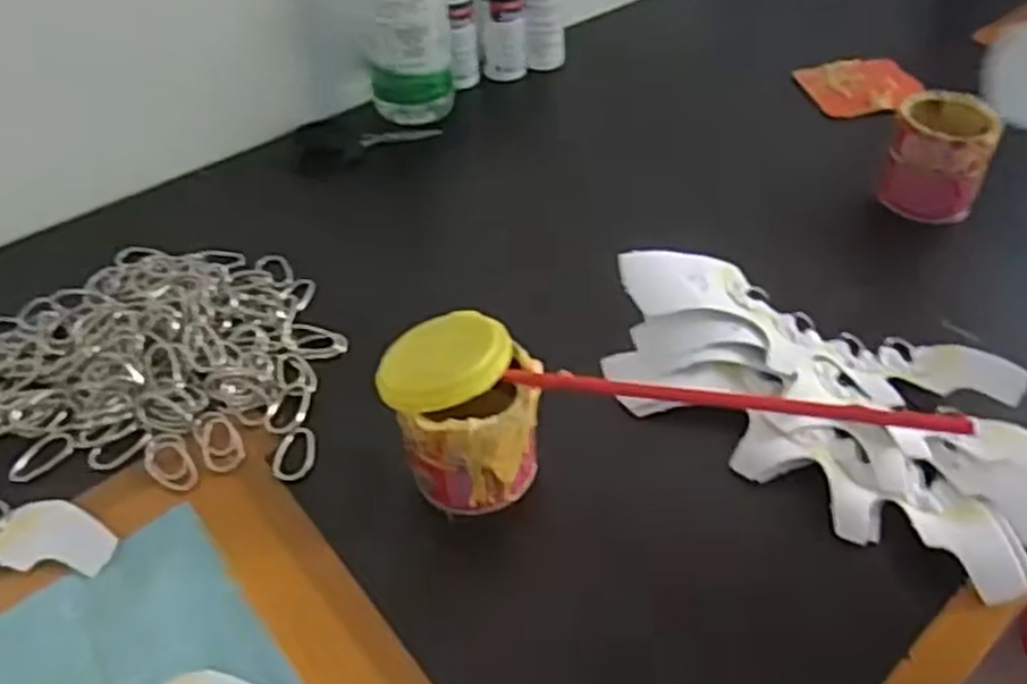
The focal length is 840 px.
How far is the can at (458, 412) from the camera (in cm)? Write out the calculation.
Edge pixels: (458, 310), (458, 515)
True span ≈ 10.5 cm
Span in the image = 515 − 310 = 205 px
Depth = focal length × true span / span in the image = 840 × 10.5 / 205 = 43.0 cm
